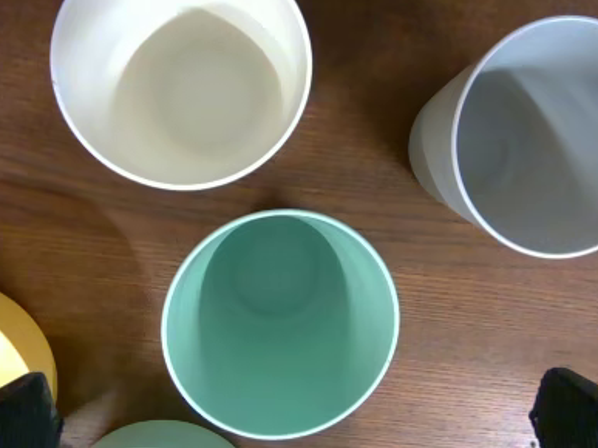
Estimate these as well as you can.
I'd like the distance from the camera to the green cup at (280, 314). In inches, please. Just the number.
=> 10
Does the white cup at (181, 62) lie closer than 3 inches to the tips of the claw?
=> No
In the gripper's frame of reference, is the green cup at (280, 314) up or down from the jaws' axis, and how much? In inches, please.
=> down 3
